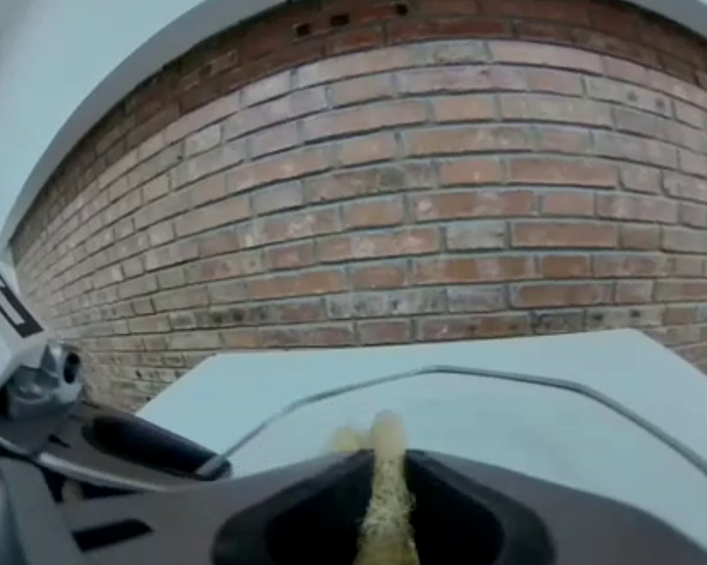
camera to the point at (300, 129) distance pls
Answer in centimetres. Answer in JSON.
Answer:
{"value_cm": 47.3}
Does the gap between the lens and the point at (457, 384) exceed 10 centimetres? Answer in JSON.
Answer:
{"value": true}
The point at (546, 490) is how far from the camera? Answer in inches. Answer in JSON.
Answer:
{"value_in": 1.9}
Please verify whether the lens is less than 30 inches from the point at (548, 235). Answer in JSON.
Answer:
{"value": true}
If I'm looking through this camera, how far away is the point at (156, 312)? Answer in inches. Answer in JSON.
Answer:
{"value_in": 26.4}
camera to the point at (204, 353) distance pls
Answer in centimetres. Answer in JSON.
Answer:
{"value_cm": 65.4}
